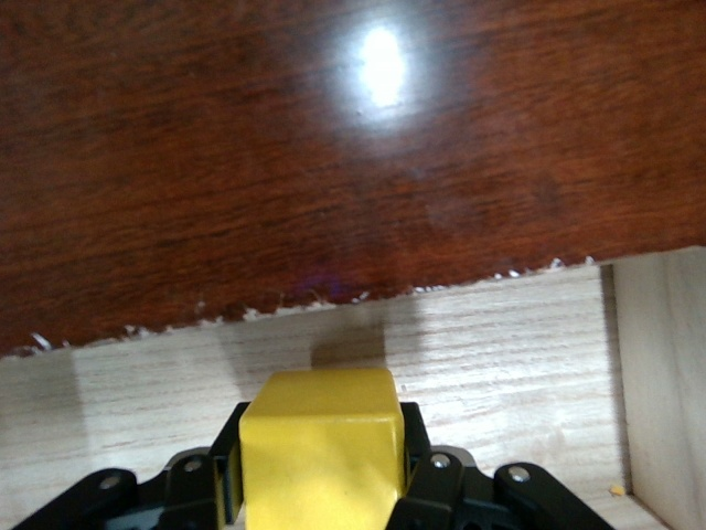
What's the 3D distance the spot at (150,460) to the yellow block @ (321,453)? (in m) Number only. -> 0.106
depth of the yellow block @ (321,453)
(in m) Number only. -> 0.126
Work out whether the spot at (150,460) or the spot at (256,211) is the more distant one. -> spot at (150,460)
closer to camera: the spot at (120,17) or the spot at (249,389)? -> spot at (120,17)
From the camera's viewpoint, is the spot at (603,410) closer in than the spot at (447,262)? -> no
